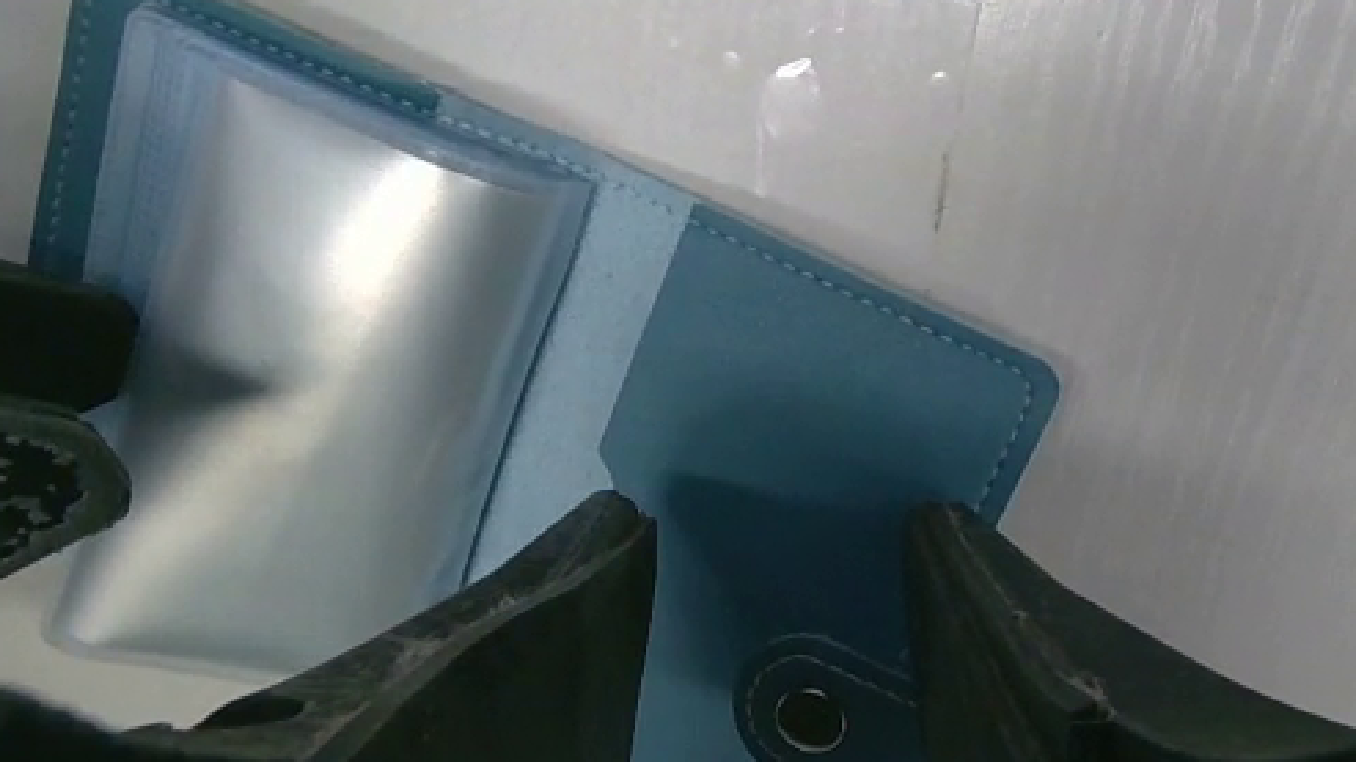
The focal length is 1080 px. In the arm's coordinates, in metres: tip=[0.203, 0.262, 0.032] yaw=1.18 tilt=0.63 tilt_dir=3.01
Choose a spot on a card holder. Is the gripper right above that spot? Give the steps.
Card holder: pixel (774, 400)
Where the gripper would land: (806, 496)
Error right in the image ≈ -0.005 m
Error up in the image ≈ 0.014 m
Image right, in the arm's axes = (cos(yaw), sin(yaw)) = (cos(1.18), sin(1.18)) = (0.381, 0.925)
Image up, in the arm's axes = (-sin(yaw), cos(yaw)) = (-0.925, 0.381)
Move = error right * image right + error up * image up = -0.005 * (0.381, 0.925) + 0.014 * (-0.925, 0.381) = (-0.015, 0.001) m
New position = tip + move = (0.203, 0.262) + (-0.015, 0.001) = (0.188, 0.263) m
Length of the move = sqrt((-0.015)^2 + 0.001^2) = 0.015 m
Lined up (within 0.02 m)? 0.015 < 0.02, so yes
